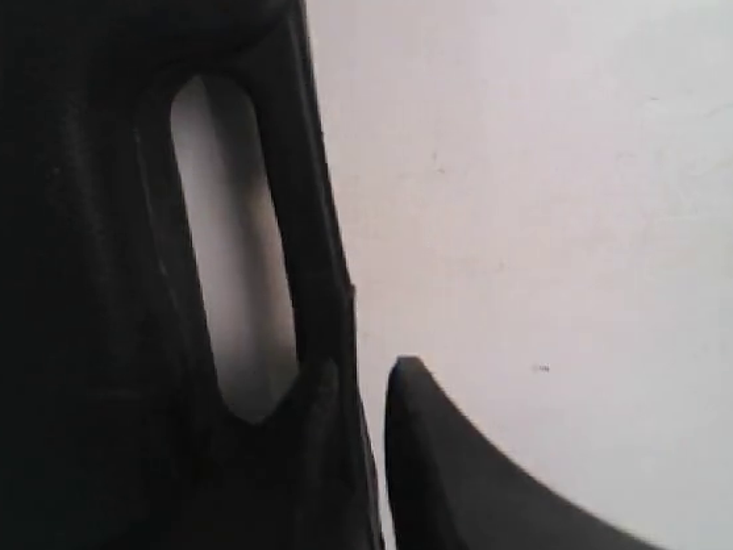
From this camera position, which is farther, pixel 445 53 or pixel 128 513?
pixel 445 53

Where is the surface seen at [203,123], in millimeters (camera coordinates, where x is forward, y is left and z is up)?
(171, 43, 40)

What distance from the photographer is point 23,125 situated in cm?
11.5

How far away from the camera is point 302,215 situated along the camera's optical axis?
12.0 cm

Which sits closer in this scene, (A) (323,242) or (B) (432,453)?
(B) (432,453)

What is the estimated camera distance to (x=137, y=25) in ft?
0.362

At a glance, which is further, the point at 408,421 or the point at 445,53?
the point at 445,53

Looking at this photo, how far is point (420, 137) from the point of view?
0.176 m

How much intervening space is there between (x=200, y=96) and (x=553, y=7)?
95 mm

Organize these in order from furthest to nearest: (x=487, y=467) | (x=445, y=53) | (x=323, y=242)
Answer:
(x=445, y=53) > (x=323, y=242) > (x=487, y=467)

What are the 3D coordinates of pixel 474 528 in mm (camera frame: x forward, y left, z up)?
(65, -11, -25)

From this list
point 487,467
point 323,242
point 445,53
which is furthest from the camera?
point 445,53

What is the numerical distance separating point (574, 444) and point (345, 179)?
105 millimetres

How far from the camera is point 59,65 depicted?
4.44 inches

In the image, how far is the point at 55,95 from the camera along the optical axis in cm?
11.4

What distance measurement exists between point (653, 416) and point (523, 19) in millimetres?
121

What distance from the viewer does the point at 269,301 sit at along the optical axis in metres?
0.184

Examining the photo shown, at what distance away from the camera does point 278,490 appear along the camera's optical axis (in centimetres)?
7.3

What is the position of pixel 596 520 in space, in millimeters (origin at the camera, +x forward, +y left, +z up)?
(68, -24, -25)

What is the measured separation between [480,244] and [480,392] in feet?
0.148

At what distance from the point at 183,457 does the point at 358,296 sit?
70 mm

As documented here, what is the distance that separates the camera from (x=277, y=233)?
0.180 metres

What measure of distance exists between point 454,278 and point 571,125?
52 millimetres
